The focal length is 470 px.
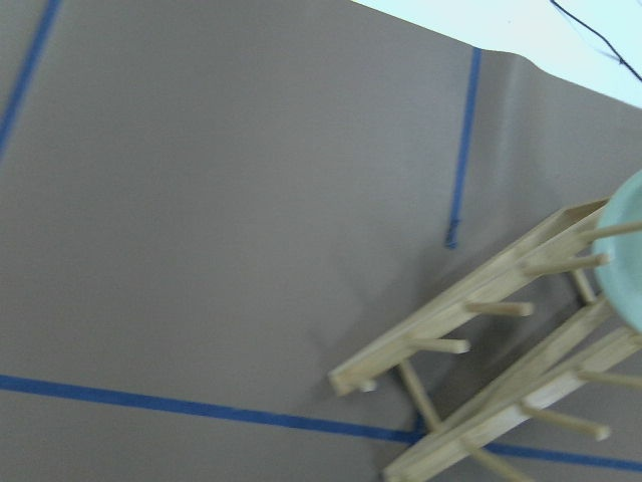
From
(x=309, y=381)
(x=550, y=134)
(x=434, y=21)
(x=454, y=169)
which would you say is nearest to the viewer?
(x=309, y=381)

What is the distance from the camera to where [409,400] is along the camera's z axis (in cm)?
42.4

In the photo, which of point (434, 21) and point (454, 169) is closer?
point (454, 169)

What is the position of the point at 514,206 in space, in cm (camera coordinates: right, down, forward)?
(20.0, -3.9, 48.5)

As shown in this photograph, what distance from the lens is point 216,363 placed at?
0.380 m

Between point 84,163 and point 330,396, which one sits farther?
point 330,396

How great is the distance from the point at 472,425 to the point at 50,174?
1.311 ft

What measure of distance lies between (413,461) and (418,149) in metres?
0.286

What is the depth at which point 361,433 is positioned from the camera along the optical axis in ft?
1.335

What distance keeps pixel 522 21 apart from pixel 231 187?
51.7cm

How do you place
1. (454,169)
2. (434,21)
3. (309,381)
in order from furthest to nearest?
(434,21) > (454,169) > (309,381)

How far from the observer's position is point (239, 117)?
412 millimetres

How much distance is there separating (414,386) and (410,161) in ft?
0.696

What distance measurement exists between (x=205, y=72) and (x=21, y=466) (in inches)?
13.29

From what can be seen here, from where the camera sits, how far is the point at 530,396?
0.395 metres

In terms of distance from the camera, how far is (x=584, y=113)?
0.528 m

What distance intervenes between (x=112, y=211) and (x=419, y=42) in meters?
0.339

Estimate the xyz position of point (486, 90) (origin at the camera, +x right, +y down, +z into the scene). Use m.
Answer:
(0.174, -0.162, 0.494)

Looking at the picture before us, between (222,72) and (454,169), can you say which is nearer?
(222,72)

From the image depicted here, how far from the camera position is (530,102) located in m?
0.508

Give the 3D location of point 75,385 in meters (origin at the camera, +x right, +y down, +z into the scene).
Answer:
(-0.184, 0.106, 0.349)

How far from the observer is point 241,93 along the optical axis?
1.362 feet

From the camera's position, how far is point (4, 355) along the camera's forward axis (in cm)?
33.8
